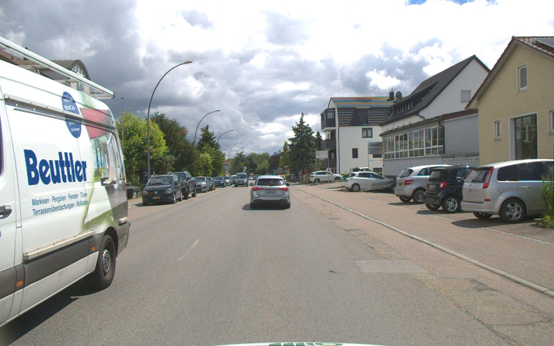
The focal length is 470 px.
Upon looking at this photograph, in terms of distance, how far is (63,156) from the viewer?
510 cm

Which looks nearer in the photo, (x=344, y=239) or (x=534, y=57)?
(x=344, y=239)

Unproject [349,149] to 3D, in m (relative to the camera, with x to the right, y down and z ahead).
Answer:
(9.84, -2.84, 67.64)

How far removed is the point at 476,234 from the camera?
1076 centimetres

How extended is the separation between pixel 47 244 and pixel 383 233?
8.88 meters

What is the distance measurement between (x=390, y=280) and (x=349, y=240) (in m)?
3.90

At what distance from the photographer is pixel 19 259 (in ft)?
13.1

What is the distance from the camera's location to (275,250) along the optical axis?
9304mm

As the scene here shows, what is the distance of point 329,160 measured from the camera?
59.4m

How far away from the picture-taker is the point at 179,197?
2843cm

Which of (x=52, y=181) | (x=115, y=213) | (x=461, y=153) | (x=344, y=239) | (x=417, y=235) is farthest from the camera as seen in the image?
(x=461, y=153)

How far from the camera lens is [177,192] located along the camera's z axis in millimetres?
26813

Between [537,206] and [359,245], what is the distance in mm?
5503

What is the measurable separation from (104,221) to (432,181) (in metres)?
13.0

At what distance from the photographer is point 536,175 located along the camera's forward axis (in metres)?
12.2

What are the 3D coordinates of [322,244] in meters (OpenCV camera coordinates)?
(0.89, 1.54, 10.14)

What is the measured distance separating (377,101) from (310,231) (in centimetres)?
6173

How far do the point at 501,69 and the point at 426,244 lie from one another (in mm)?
14054

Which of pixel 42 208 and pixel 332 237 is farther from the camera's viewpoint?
pixel 332 237

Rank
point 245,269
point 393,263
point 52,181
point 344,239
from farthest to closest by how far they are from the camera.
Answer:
point 344,239, point 393,263, point 245,269, point 52,181

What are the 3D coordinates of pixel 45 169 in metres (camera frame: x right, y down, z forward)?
(-2.33, 0.00, 4.60)

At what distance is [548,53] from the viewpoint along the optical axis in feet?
56.6

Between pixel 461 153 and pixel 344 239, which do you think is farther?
pixel 461 153
